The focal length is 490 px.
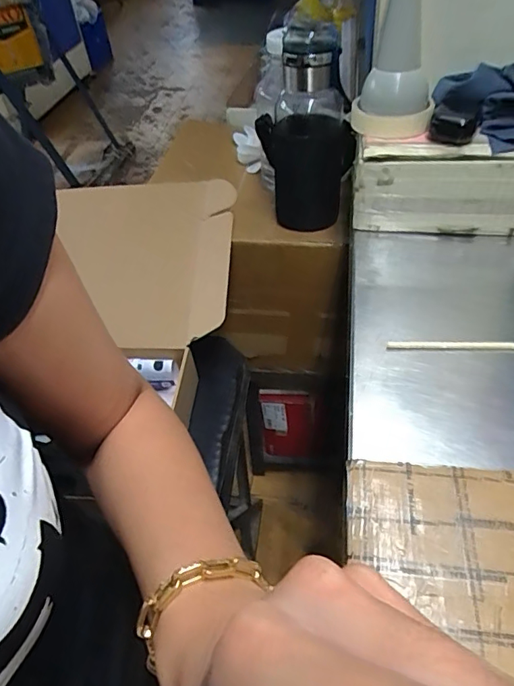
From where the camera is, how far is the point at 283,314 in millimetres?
789

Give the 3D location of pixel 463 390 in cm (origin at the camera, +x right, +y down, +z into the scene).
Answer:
(16.4, 3.8, 38.8)

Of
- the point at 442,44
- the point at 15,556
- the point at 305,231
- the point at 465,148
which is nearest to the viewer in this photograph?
the point at 15,556

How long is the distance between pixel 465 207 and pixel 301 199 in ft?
0.815

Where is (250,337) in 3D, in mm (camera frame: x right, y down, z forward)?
(-11, -10, 849)

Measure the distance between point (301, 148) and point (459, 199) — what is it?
0.712 ft

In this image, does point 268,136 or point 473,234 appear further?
point 268,136

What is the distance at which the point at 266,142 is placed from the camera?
664mm

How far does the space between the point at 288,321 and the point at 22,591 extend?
2.112 ft

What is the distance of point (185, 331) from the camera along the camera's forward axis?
2.066 ft

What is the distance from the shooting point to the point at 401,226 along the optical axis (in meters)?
0.530

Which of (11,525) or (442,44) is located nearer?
(11,525)

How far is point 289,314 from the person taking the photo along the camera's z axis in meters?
0.788

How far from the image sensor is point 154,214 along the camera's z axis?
29.10 inches

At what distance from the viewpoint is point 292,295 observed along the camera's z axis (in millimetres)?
760

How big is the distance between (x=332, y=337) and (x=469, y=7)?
1.534 ft

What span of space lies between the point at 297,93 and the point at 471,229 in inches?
10.73

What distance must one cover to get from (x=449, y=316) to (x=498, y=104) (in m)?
0.229

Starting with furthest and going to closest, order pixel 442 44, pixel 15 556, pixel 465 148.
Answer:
pixel 442 44
pixel 465 148
pixel 15 556

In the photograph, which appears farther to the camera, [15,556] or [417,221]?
[417,221]

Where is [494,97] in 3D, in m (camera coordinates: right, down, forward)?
(0.237, -0.245, 0.486)

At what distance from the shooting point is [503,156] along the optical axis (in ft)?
1.542

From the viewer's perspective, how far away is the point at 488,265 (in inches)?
20.88
